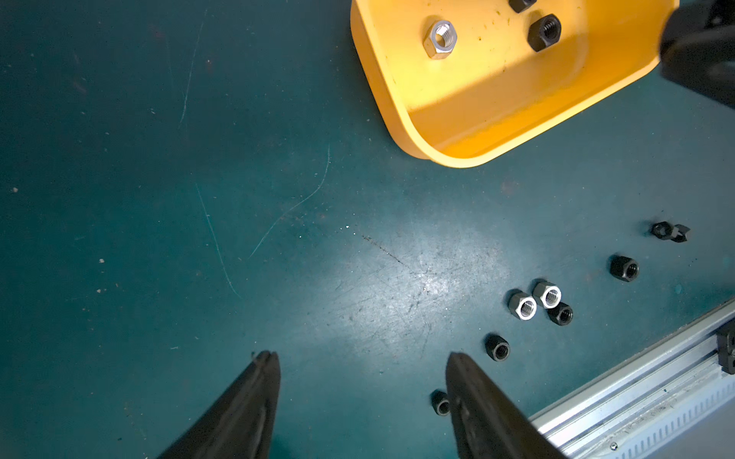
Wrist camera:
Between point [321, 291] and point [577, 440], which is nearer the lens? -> point [321, 291]
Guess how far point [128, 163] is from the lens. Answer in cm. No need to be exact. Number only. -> 19
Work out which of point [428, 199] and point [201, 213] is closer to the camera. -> point [201, 213]
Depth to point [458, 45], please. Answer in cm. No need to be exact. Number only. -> 23
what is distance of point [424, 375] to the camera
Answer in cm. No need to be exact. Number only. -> 27
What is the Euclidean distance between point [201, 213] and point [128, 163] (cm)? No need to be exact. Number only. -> 6
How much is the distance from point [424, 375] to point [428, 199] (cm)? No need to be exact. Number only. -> 17
